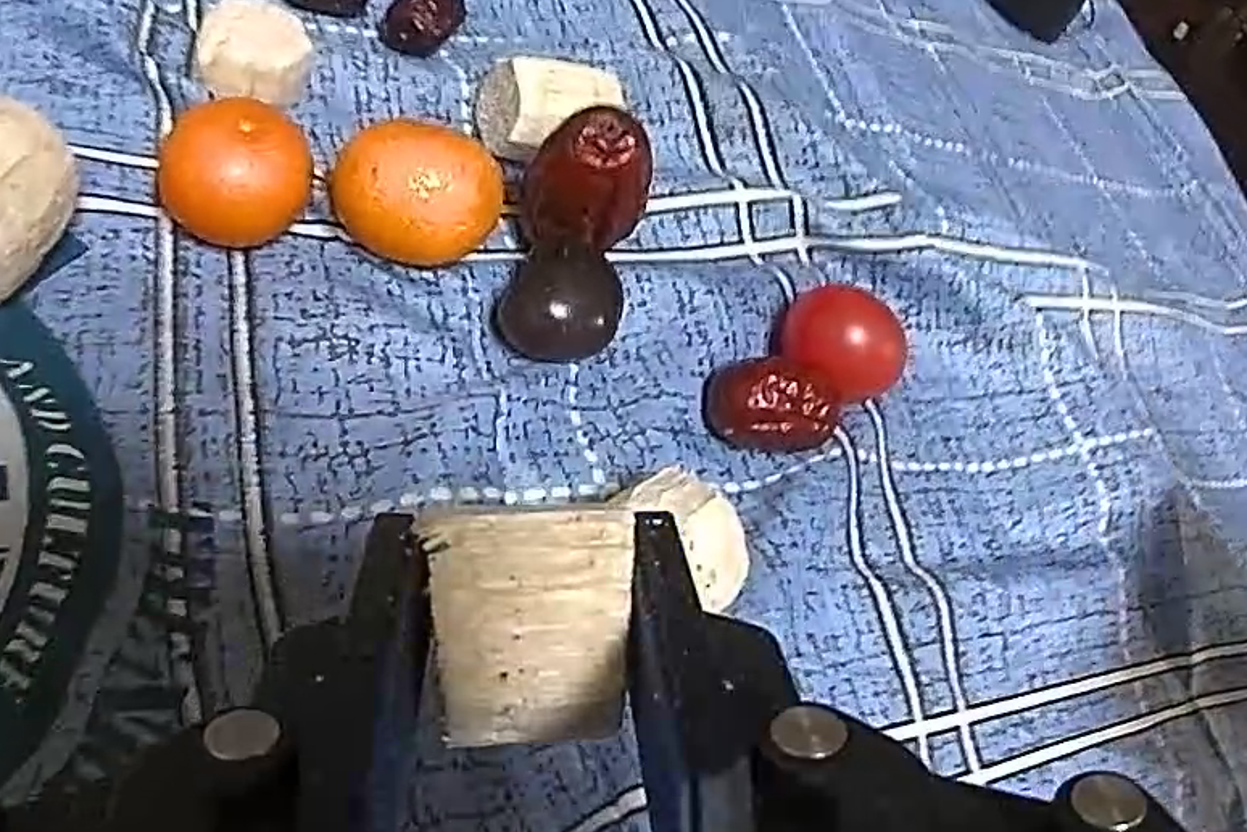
Which way should a virtual pan shift the view, right or left, so that the blue checked cloth located at 851,102 drifts toward the centre?
Answer: Right
If the two objects were slid sideways until they lined up along the camera's line of sight, which would be blocked from view, the pale beige chunk located at 526,626 or the tomato located at 838,339?
Answer: The tomato
Going by the picture, should the blue checked cloth located at 851,102 be shifted right or left to make it less off-centre?
Answer: Left
If the tomato located at 838,339 and the dark plum located at 556,303 were packed in a box in reverse order from how the photo shows them, which side would the tomato located at 838,339 be on, right or left?
Answer: Left
Trimming the image from the bottom edge upward, which of the tomato located at 838,339 or the bigger date located at 588,174 stays visible longer?
Answer: The bigger date
Sorting by position in the frame with the highest in the image listed first, which of the bigger date located at 588,174 or the dark plum located at 556,303 comes first?
Answer: The bigger date
